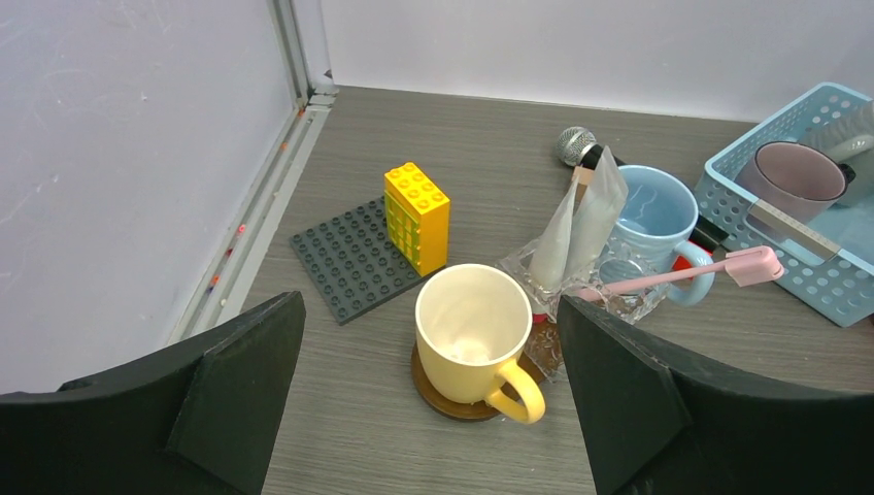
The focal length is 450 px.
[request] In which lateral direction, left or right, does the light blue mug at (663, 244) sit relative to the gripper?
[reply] right
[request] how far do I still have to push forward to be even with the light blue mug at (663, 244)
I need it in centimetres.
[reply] 16.2 centimetres
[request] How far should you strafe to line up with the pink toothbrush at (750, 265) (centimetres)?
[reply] right: 20.4 centimetres
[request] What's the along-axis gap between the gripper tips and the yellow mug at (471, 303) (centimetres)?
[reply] 11.6 centimetres
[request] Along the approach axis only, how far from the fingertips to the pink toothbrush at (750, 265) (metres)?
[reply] 0.091 metres
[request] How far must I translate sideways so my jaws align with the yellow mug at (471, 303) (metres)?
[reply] right: 0.031 metres
